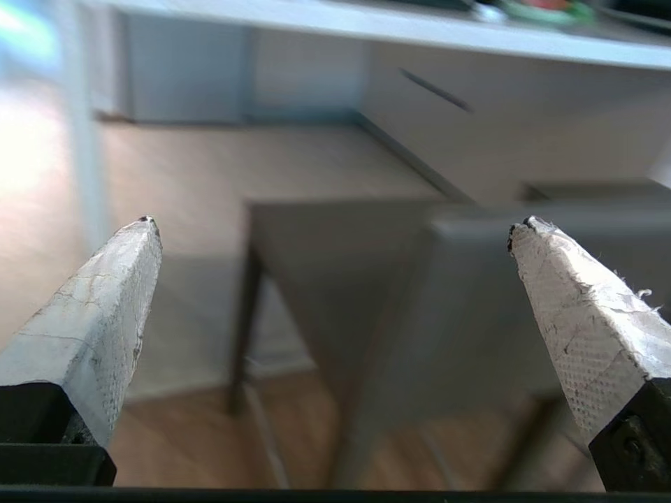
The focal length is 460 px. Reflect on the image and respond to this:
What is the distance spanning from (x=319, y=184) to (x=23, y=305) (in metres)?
1.348

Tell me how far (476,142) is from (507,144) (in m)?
0.177

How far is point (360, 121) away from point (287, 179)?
953 millimetres

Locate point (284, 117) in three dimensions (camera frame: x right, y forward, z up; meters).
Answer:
(-0.316, 2.780, 0.826)

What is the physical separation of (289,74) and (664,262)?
2.491 meters

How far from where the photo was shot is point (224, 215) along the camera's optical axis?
180.0cm

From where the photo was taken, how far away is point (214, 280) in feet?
4.784

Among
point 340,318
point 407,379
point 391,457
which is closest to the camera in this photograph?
point 407,379

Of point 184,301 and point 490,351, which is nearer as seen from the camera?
point 490,351

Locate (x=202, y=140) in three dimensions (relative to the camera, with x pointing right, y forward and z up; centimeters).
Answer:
(-70.6, 234.7, 58.8)

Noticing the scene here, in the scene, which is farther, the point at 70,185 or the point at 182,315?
the point at 70,185

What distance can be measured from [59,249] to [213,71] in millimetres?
1355

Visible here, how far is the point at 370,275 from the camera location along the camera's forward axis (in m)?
0.628

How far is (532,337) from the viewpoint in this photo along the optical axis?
45.0cm

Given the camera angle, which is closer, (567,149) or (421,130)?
(567,149)

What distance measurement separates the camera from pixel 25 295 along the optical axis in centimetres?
123.9

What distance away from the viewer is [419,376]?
418mm

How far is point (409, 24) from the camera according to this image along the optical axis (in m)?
0.771

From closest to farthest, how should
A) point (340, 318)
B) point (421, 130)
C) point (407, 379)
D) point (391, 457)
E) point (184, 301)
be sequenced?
point (407, 379)
point (340, 318)
point (391, 457)
point (184, 301)
point (421, 130)

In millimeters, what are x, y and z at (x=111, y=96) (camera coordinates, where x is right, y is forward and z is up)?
(-1179, 2288, 817)

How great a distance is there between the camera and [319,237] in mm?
685

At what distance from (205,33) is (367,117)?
41.70 inches

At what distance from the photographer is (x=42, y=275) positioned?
4.319ft
